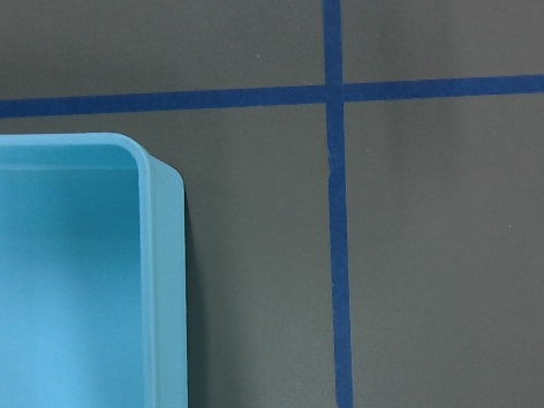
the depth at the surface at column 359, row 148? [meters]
About 0.31 meters.
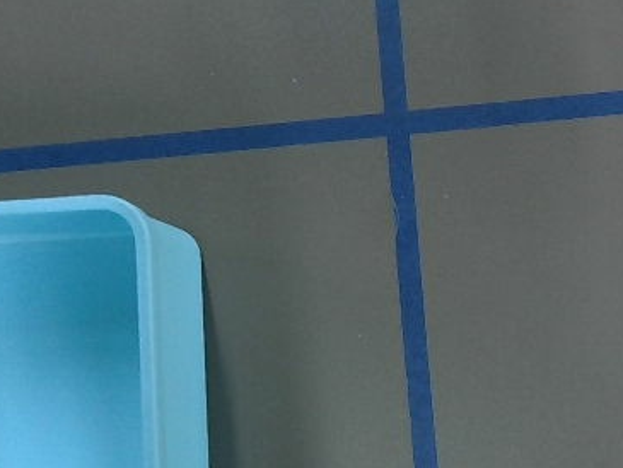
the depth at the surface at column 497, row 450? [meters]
About 0.33 meters.
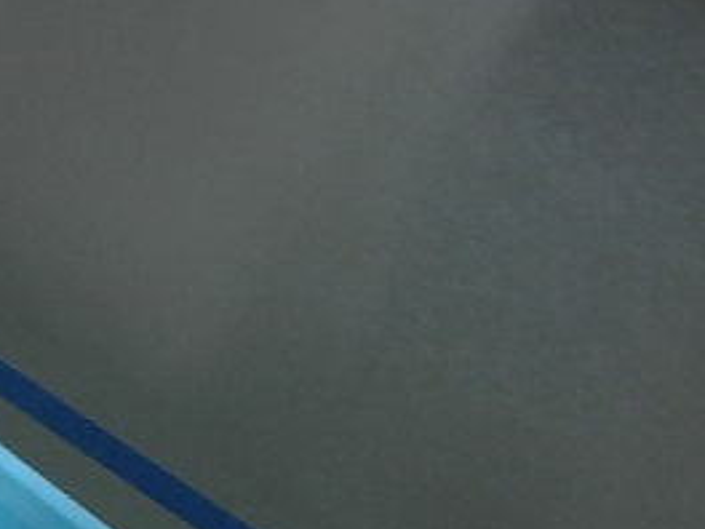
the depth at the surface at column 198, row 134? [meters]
About 0.44 meters.
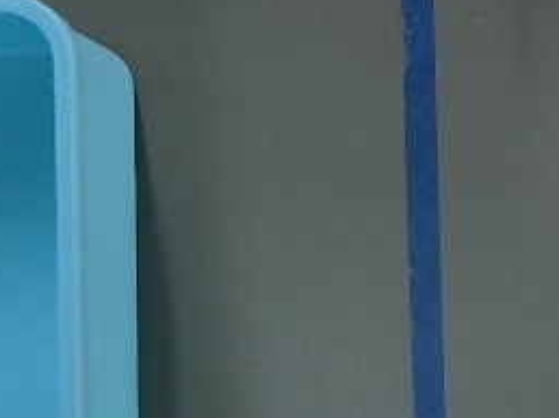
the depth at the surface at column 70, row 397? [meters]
About 0.22 meters.
